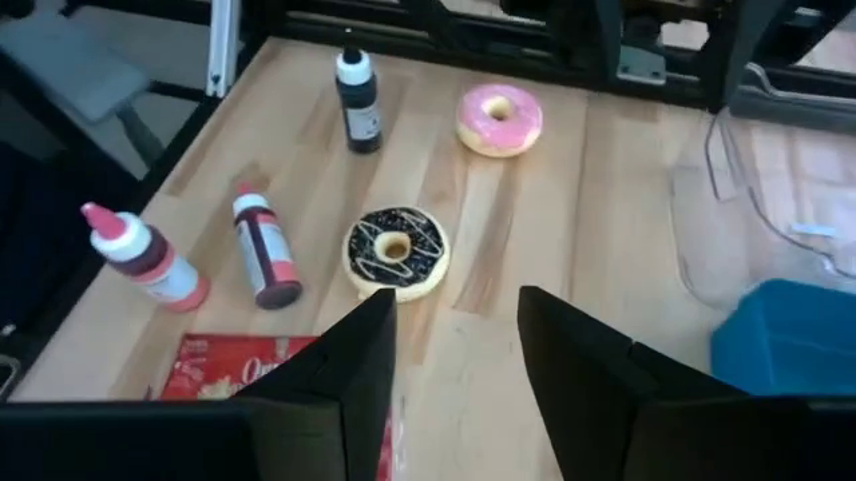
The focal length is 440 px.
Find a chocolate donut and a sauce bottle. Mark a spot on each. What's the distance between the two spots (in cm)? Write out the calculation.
Chocolate donut: pixel (396, 245), depth: about 33.8 cm
Sauce bottle: pixel (277, 287), depth: about 31.2 cm
Offset in the image plane: about 8.9 cm
Depth offset = 33.8 - 31.2 = 2.6 cm
Total distance = sqrt(offset in the image plane^2 + depth offset^2) = sqrt(8.9^2 + 2.6^2) = 9.3 cm
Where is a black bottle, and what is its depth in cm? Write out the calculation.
Pixel: (355, 74)
Edge pixels: (341, 103), (376, 96)
Size in the image = sqrt((376 - 341)^2 + (103 - 96)^2) = 36 px
Actual size: about 3.0 cm
Distance = focal length * actual size / size in the image = 440 * 3.0 / 36 = 36.7 cm
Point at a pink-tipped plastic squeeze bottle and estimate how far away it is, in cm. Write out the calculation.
Pixel: (135, 247)
Edge pixels: (127, 274), (159, 233)
Size in the image = sqrt((159 - 127)^2 + (274 - 233)^2) = 52 px
Actual size: about 3.1 cm
Distance = focal length * actual size / size in the image = 440 * 3.1 / 52 = 26.2 cm
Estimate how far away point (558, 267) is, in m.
0.36
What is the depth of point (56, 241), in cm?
36.1
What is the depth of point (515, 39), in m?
0.48
